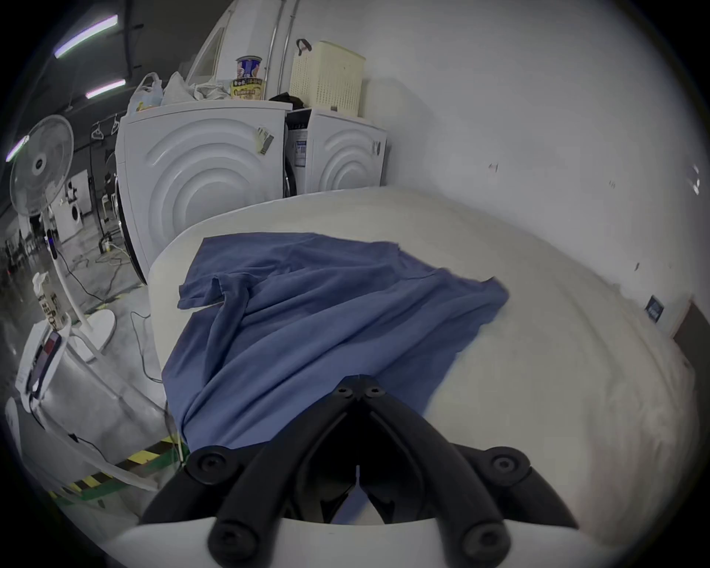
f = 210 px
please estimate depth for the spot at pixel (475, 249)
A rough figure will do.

40 cm

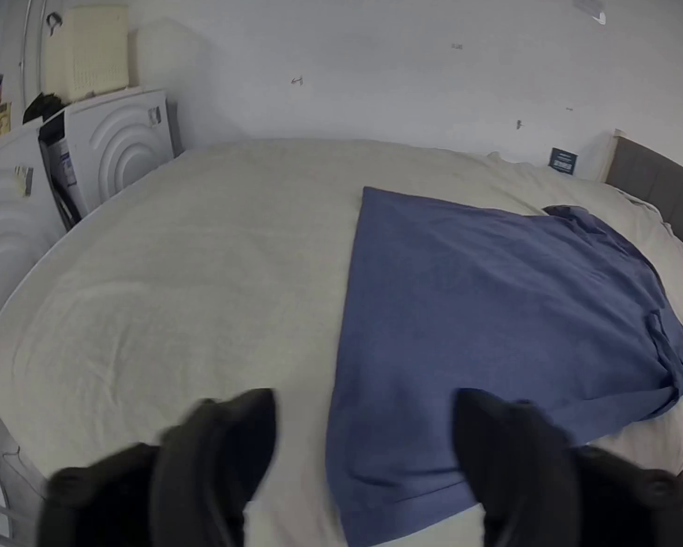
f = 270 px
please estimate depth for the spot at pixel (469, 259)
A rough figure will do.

34 cm

